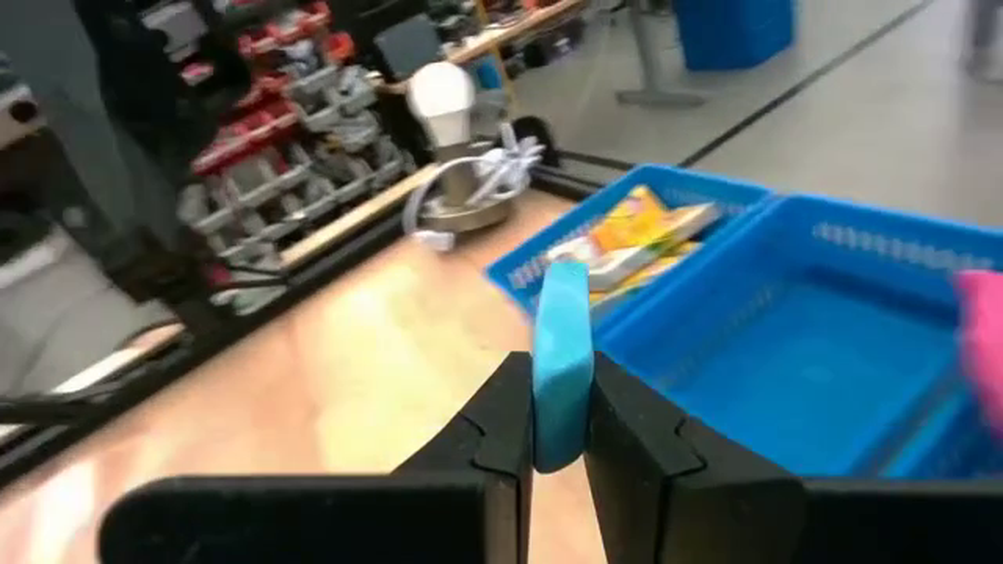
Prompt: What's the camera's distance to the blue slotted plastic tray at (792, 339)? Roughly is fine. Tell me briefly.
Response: I'd say 270 mm.

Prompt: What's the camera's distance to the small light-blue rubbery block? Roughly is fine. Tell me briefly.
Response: I'd say 93 mm.

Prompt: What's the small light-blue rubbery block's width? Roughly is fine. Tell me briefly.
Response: Probably around 10 mm.

